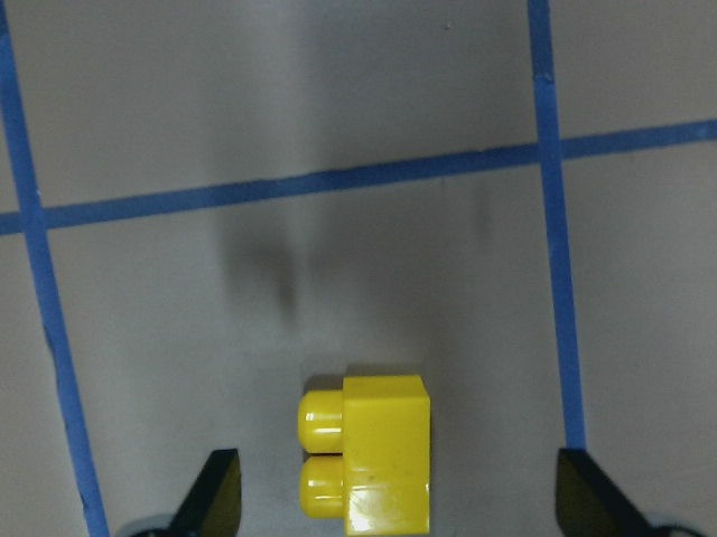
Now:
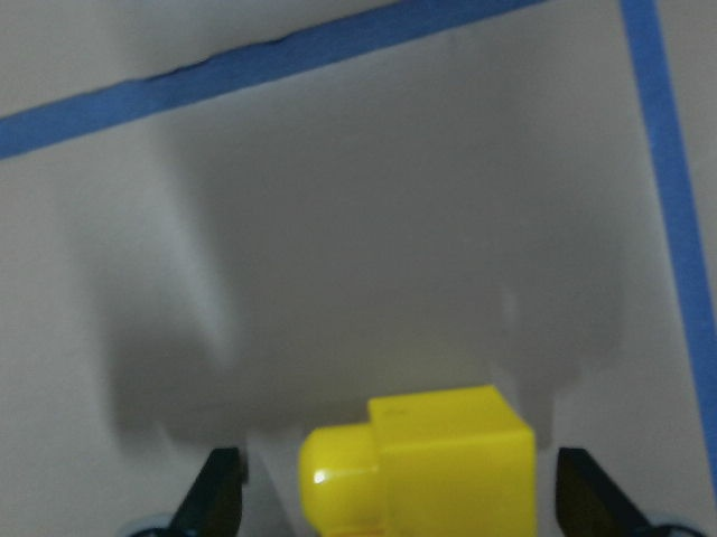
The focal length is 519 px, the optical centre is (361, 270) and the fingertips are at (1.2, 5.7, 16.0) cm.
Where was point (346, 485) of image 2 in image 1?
[324, 423]
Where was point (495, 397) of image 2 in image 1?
[417, 381]
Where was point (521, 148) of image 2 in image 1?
[473, 248]
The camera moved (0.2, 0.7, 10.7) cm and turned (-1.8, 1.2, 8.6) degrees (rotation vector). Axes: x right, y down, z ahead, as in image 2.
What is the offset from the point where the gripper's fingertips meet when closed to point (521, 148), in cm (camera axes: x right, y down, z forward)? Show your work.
Match in image 1: (473, 248)
Lens distortion: small
Corrected for the turn = (473, 248) rotated by (1.8, -1.2, -8.6) degrees = (456, 216)
Disparity in y = 216 - 148 = 68 px
Pixels from centre = 216 - 270 = -54 px
Depth = (focal length * move down - pixels from centre * move ahead) / disparity = (519 * 0.7 - (-54) * 10.7) / 68 = (363.3 - (-577.8)) / 68 = 941.1 / 68 = 13.8 cm
Right of the camera = (x - centre x) * depth / focal length = (521 - 361) * 13.8 / 519 = 4.3 cm
Down from the camera = (y - centre y) * depth / focal length = (148 - 270) * 13.8 / 519 = -3.2 cm
Offset = (right, down, depth) - fingertips = (4.3, -3.2, 13.8) - (1.2, 5.7, 16.0) = (3.1, -8.9, -2.2) cm
If I closed now, would that point be between the fingertips? no
